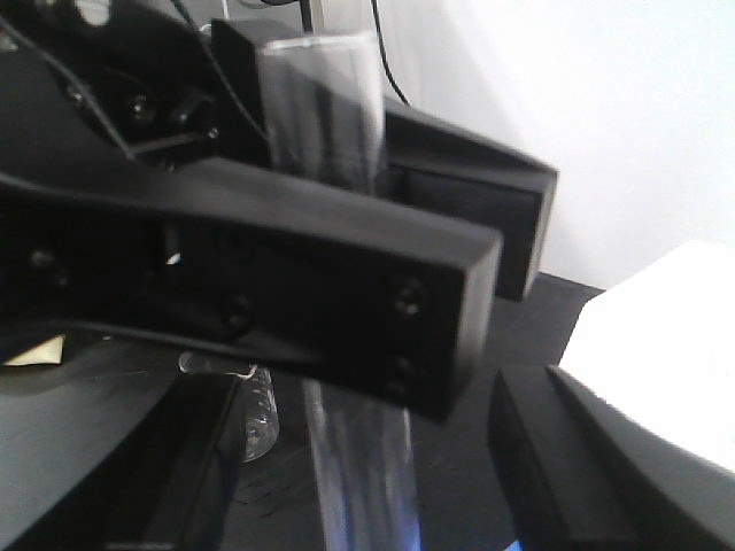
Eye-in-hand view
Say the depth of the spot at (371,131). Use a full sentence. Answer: The camera depth at the spot at (371,131) is 10.4 cm.
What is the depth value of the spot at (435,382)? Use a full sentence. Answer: Along the camera's viewing axis, the spot at (435,382) is 7.9 cm out.
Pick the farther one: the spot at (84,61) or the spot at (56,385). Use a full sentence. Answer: As for the spot at (84,61) and the spot at (56,385), the farther away is the spot at (56,385).
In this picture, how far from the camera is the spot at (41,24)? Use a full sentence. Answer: The camera sees the spot at (41,24) at a depth of 13.6 cm.
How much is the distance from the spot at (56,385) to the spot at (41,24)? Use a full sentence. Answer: The distance from the spot at (56,385) to the spot at (41,24) is 67.1 cm.
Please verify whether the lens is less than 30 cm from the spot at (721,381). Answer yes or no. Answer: no
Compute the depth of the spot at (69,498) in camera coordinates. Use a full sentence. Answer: The distance from the camera to the spot at (69,498) is 7.7 cm.
